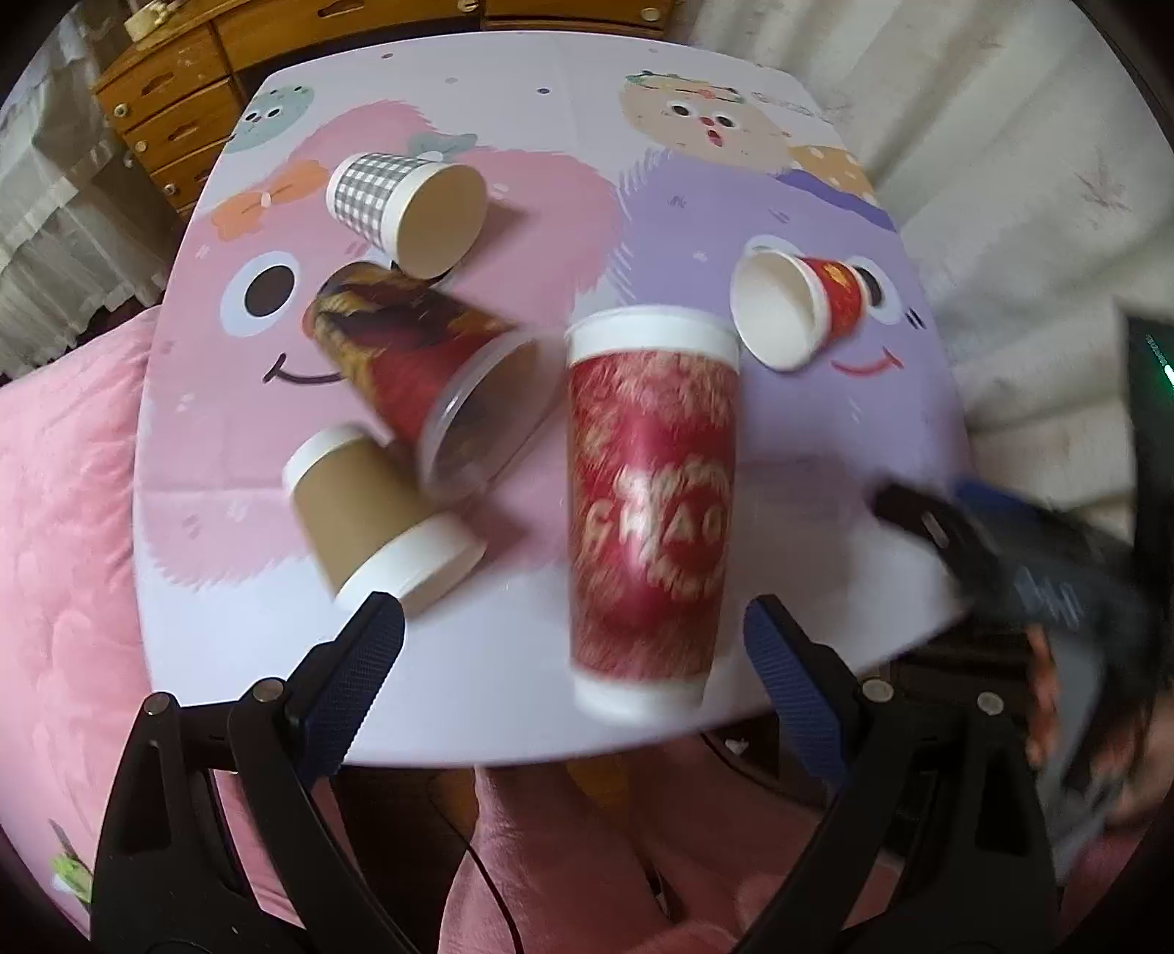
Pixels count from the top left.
Keeping the small red cup at <799, 309> where it is, which way must the brown cup at <374, 514> be moved to reach it, right or left?

Right.

Which horizontal direction in the frame leads the tall red cup at <652, 505> to the dark patterned cup at <434, 374>?

Left.

To bring the tall red cup at <652, 505> to the checked cup at <396, 205>, should the robot move it toward the left or the right side of the image?

Left.

